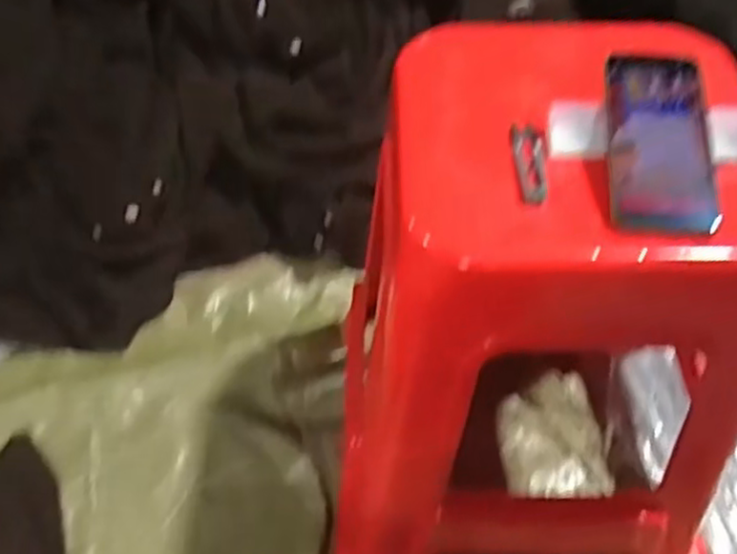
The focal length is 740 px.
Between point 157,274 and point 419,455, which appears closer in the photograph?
point 419,455

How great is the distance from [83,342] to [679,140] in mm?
864

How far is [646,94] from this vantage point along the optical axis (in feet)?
1.869

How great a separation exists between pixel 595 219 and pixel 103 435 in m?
0.731

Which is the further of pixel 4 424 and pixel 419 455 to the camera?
pixel 4 424

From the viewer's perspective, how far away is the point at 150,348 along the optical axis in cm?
107.8

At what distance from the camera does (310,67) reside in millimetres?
1130

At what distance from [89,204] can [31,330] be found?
0.198 meters

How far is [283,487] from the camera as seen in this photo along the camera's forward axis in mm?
927

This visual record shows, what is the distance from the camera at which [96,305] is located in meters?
1.092

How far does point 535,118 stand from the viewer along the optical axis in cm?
62.2

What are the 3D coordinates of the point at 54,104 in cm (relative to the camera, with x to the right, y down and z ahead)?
(-44.7, -24.6, 105.5)

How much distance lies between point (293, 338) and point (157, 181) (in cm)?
30.5

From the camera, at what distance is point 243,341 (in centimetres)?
107.0

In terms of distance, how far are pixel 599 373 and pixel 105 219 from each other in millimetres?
745

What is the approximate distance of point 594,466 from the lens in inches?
36.51

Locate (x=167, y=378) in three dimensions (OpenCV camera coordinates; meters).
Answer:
(-0.281, 0.142, 1.035)

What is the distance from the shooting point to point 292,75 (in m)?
1.117

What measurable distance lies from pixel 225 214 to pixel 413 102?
564 mm

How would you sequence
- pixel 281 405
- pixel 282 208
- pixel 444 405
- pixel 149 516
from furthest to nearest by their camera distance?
pixel 282 208
pixel 281 405
pixel 149 516
pixel 444 405

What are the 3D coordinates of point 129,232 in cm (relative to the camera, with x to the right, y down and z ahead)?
(-35.2, -6.5, 108.8)

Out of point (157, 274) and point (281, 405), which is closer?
point (281, 405)

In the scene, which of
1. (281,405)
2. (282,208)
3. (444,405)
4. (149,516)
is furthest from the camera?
(282,208)
